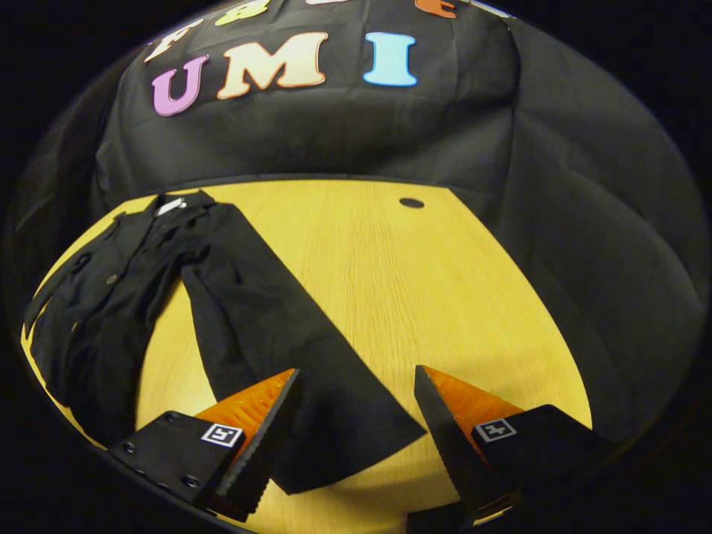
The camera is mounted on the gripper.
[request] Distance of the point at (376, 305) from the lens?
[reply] 257 mm.
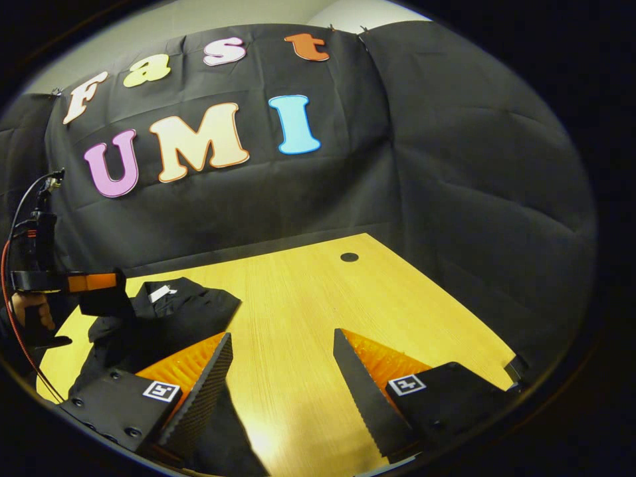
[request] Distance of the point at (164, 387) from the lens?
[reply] 51 mm.
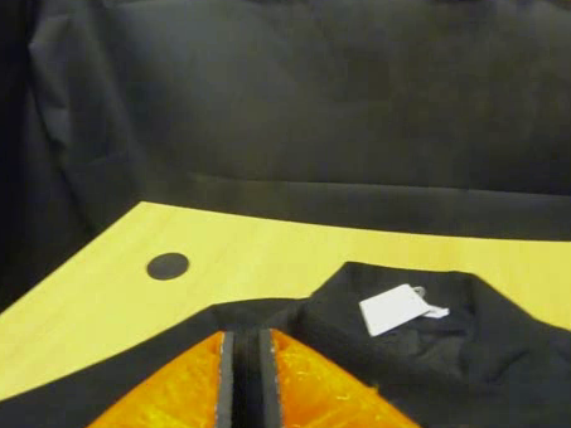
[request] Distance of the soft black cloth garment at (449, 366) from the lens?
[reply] 321 mm.
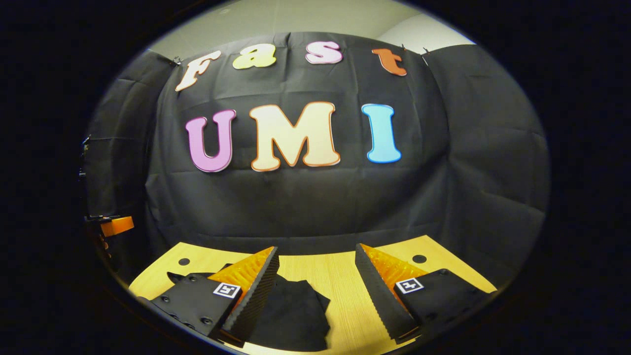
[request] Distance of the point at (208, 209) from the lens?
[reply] 656 mm.
